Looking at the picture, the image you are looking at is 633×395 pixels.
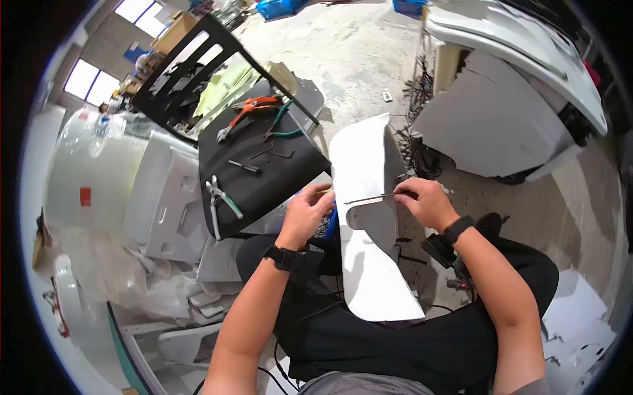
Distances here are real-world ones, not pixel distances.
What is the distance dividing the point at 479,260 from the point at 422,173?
0.62 metres

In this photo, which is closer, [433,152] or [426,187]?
[426,187]

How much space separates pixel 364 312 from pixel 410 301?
0.323ft

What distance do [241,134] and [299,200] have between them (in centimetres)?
35.7

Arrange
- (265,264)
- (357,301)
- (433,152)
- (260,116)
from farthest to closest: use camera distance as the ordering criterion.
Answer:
(433,152)
(260,116)
(357,301)
(265,264)

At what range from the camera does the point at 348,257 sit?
423 mm

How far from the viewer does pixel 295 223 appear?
322 millimetres

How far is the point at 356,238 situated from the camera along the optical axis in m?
0.43

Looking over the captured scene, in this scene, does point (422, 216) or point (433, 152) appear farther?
point (433, 152)

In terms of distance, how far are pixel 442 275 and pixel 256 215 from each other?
0.71 meters

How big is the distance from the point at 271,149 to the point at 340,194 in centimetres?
21.5

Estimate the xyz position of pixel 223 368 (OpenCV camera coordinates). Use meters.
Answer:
(-0.168, 0.250, 0.209)

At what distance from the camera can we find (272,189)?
1.522ft

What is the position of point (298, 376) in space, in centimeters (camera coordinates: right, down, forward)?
(-7.2, 36.7, 32.5)

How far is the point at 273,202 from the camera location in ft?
1.55

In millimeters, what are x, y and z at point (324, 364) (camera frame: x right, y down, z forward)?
(-13, 315, 320)

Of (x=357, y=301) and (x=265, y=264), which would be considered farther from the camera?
(x=357, y=301)

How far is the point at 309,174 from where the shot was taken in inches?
18.49

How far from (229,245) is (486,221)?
0.96 meters

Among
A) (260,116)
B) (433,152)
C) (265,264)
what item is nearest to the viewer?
(265,264)

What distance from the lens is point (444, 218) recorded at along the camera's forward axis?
0.30 m

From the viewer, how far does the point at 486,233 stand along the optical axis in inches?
23.67

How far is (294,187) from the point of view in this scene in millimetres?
470
